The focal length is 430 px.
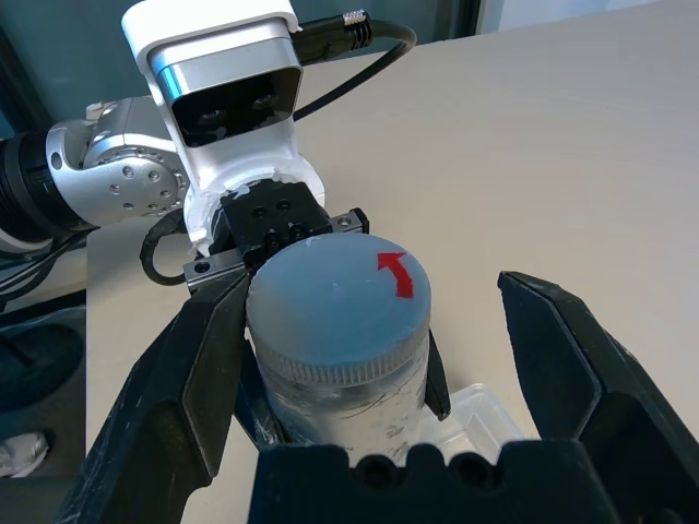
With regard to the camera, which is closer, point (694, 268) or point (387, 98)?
point (694, 268)

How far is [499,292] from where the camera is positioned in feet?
1.16

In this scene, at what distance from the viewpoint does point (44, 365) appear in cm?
106.8

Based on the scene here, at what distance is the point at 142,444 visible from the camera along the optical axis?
2.63 inches

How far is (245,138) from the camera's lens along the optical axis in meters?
0.17

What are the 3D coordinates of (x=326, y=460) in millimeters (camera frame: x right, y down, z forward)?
(-3, 29, 63)

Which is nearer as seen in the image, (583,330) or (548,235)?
(583,330)

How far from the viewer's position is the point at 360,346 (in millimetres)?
101

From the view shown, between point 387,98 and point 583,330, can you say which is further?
point 387,98

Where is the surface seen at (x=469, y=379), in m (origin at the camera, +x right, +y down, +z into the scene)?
(0.087, 0.081, 0.298)

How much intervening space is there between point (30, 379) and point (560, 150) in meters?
1.23

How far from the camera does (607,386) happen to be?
76mm

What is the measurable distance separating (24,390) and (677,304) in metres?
1.26

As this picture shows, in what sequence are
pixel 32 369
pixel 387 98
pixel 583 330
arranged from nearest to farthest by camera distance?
pixel 583 330, pixel 387 98, pixel 32 369

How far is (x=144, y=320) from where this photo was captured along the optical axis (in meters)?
0.34

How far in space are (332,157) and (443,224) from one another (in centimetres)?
17.0

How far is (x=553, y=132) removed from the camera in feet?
1.75

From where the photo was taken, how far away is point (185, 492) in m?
0.08

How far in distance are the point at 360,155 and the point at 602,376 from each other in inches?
18.07

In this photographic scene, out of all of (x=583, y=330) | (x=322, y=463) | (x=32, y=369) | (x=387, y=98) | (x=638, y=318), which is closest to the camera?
(x=322, y=463)

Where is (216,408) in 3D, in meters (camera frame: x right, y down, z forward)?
(-0.026, 0.030, 0.089)

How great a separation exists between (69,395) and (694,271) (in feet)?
3.90
